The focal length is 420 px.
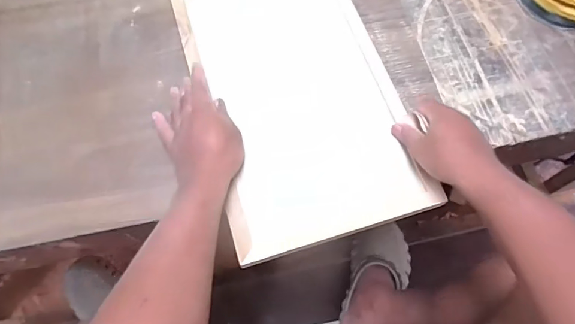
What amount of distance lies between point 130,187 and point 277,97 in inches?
8.20

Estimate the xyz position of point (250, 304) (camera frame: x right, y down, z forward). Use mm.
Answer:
(-102, 399, 1211)

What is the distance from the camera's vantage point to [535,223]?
1.169ft

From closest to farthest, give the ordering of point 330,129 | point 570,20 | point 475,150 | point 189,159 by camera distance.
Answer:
point 475,150
point 189,159
point 330,129
point 570,20

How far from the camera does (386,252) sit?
86.8cm

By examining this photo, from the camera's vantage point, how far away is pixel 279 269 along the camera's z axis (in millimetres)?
1179

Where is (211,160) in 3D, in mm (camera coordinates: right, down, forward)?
(-80, -2, 447)

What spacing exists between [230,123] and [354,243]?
1.796 feet

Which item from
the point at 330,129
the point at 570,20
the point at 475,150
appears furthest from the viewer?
the point at 570,20

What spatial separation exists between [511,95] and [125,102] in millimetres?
517

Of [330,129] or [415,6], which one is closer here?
[330,129]

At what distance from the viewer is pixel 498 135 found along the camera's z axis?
53.6cm

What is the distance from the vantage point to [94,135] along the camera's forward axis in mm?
541

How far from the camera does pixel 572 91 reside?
55.7 centimetres

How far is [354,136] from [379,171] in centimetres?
5.6

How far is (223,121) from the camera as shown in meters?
0.477

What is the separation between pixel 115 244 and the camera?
0.569 metres

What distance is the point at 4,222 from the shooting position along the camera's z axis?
494 millimetres

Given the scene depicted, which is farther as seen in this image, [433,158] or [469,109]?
[469,109]

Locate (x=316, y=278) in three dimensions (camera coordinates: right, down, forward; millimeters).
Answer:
(79, 311, 1148)

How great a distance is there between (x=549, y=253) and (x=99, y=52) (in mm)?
582

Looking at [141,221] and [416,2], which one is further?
[416,2]

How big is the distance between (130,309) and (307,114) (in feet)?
1.011
